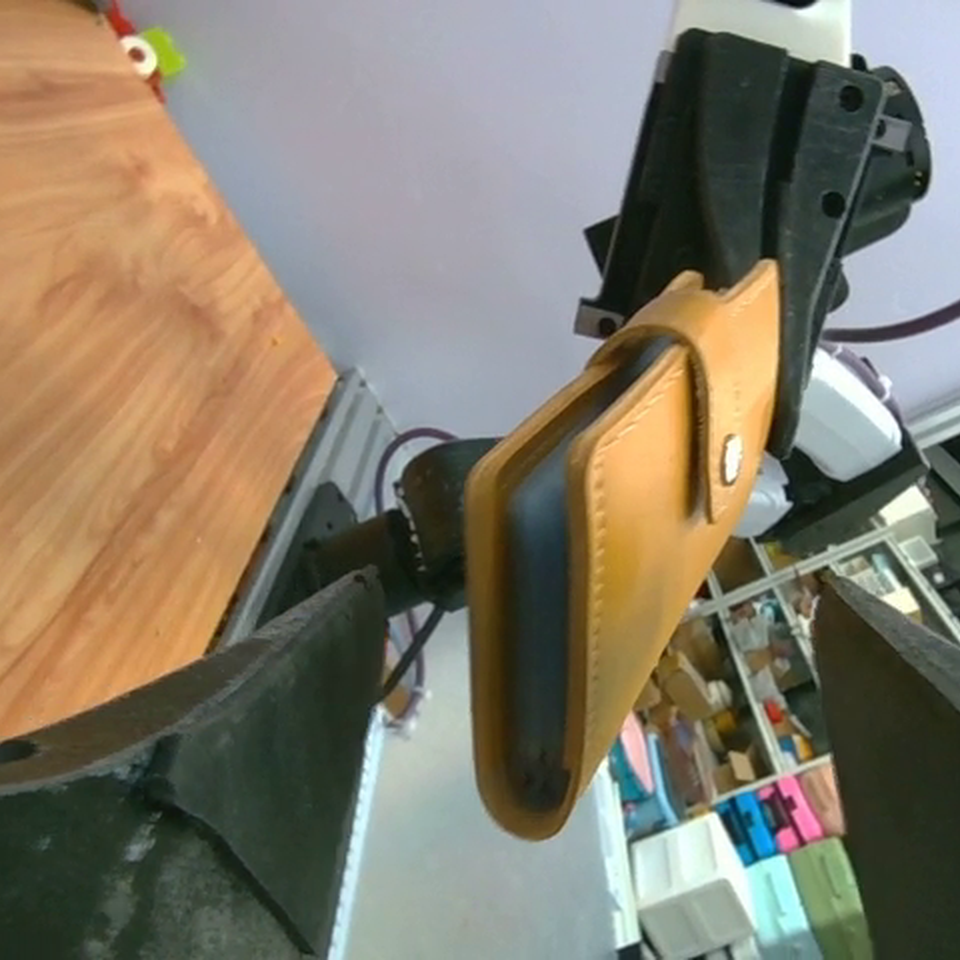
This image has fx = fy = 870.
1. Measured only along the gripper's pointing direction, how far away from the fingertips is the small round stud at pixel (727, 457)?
24 millimetres.
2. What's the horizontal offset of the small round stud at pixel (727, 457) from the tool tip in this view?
Right by 23 millimetres.
